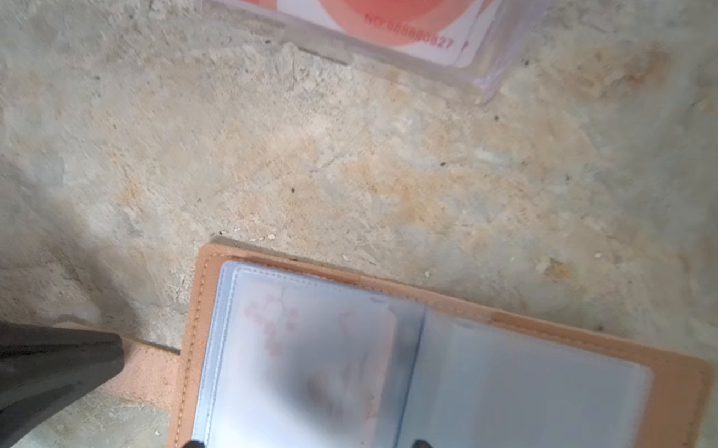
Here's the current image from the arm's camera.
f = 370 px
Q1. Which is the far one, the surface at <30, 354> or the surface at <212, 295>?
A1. surface at <212, 295>

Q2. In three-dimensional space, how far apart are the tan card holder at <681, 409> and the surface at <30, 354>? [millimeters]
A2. 196

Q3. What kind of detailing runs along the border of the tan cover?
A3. A line of stitching runs along its border.

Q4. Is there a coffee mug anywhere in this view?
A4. No, there is no coffee mug in view.

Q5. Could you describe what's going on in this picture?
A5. A tan card holder with clear plastic sleeves lies open on a mottled, stone-like surface. Part of a clear plastic case with red and white printing shows at the top, and a dark gripper finger reaches in from the left.

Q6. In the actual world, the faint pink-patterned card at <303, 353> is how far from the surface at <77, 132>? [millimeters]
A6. 120

